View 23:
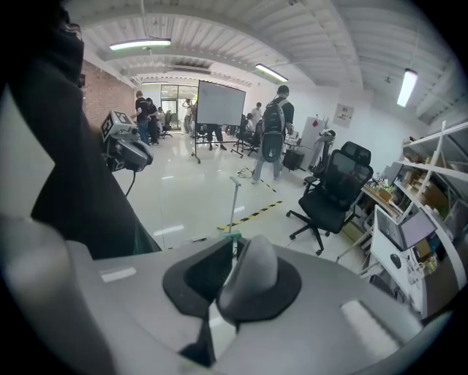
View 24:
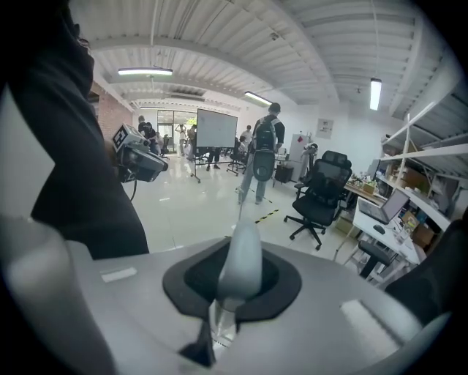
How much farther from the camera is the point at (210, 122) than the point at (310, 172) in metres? The distance from the camera to the point at (210, 122) exceeds that to the point at (310, 172) by 0.45 m.
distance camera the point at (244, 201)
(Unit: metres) Looking through the camera, the point at (244, 201) is about 2.08 m away.
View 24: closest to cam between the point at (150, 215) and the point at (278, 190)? Between the point at (150, 215) and the point at (278, 190), the one more in the foreground is the point at (150, 215).
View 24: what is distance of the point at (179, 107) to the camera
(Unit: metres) The point at (179, 107) sits 5.07 m from the camera.
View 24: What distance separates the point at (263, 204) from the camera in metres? The camera is separated from the point at (263, 204) by 2.01 m.
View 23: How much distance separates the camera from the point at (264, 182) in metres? Measured from the camera, the point at (264, 182) is 2.13 m away.
